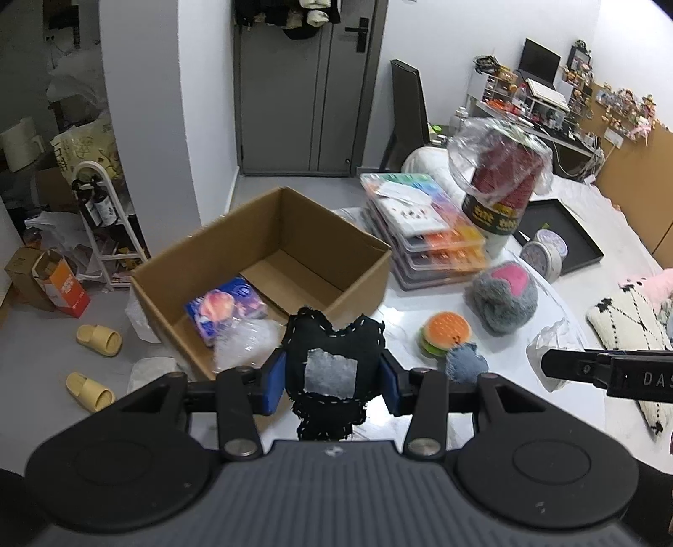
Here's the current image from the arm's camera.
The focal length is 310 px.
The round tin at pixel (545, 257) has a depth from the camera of 0.752 metres.
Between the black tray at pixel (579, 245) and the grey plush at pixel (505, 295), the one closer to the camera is the grey plush.
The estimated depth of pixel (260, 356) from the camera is 0.264 metres.
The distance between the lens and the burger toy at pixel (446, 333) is 0.320 metres.
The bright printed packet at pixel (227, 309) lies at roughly 0.304 metres from the camera.
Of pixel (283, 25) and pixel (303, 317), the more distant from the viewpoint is pixel (283, 25).
